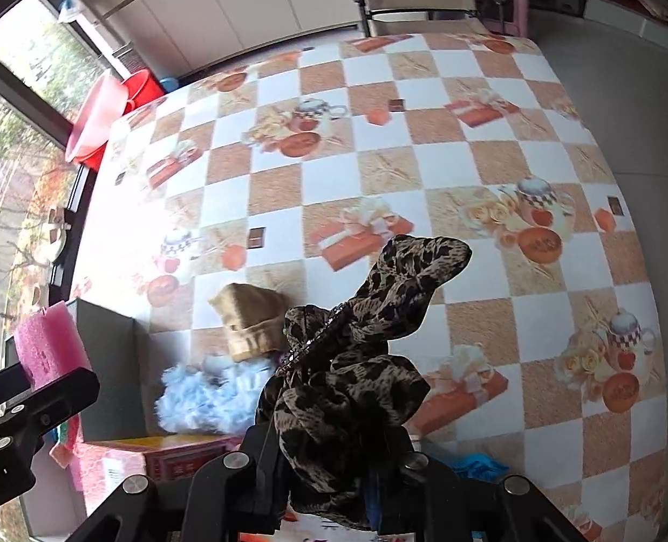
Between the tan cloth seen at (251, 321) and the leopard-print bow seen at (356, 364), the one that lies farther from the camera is the tan cloth.
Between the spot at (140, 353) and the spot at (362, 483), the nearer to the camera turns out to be the spot at (362, 483).
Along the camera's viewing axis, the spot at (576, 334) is 25.4cm out.
